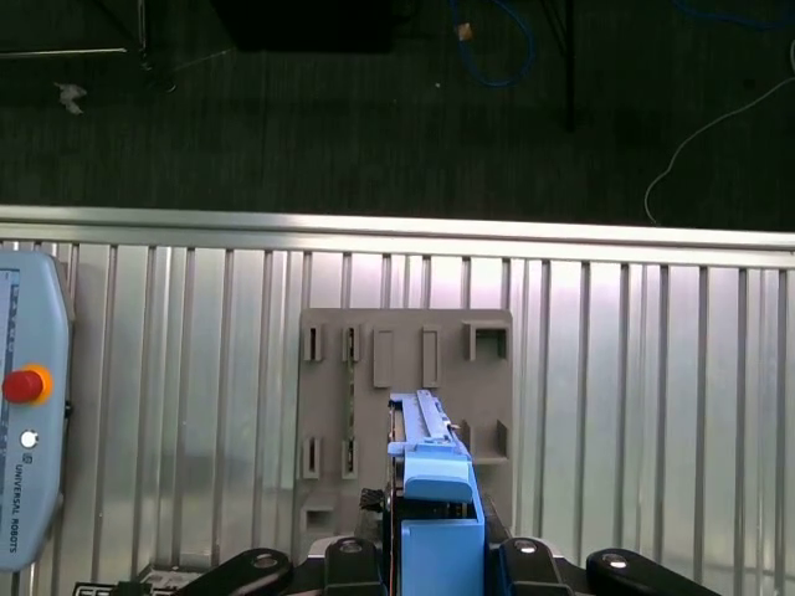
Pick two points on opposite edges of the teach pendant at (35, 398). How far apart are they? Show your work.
Actual size ≈ 28.4 cm
Opposite edges: (35, 251), (35, 559)
Size in the image = 559 - 251 = 308 px
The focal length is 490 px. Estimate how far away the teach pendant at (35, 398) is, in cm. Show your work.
Distance = focal length · actual size / size in the image = 490 · 28.4 / 308 = 45.2 cm
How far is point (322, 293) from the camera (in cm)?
49.0
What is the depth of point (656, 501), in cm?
48.3
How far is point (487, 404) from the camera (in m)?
0.476
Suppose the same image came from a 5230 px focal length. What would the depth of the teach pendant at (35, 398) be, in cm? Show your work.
Distance = focal length · actual size / size in the image = 5230 · 28.4 / 308 = 482.2 cm
